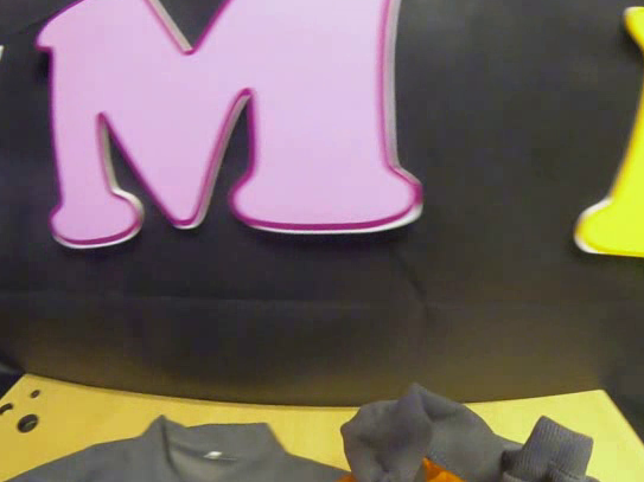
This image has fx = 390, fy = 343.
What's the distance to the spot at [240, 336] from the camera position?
The spot at [240, 336] appears at a camera distance of 34.4 centimeters.
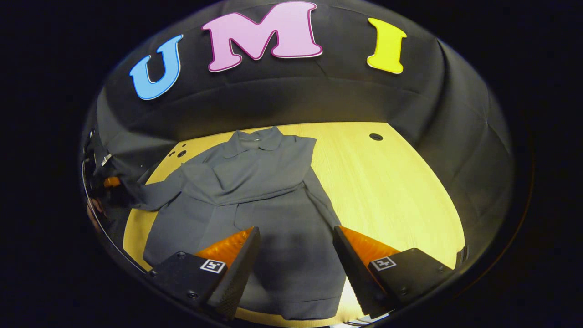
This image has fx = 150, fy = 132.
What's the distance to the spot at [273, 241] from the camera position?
The spot at [273, 241] appears at a camera distance of 24.3 centimeters.
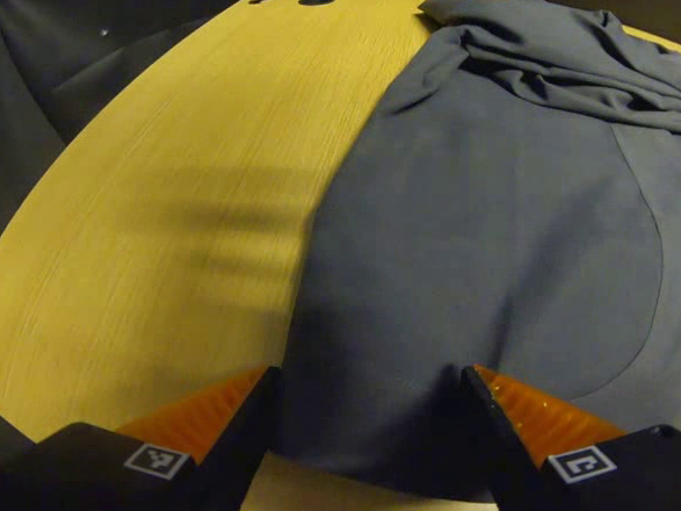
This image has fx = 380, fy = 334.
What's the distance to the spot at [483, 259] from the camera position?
The spot at [483, 259] appears at a camera distance of 17.4 centimeters.
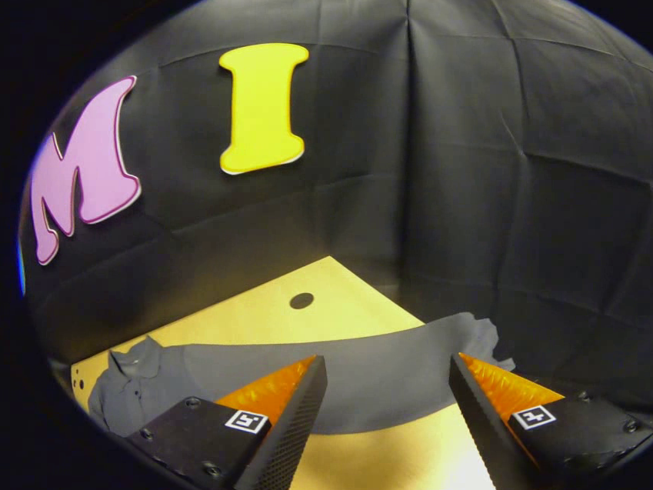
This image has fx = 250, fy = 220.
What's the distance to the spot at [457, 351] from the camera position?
The spot at [457, 351] appears at a camera distance of 25.9 centimeters.
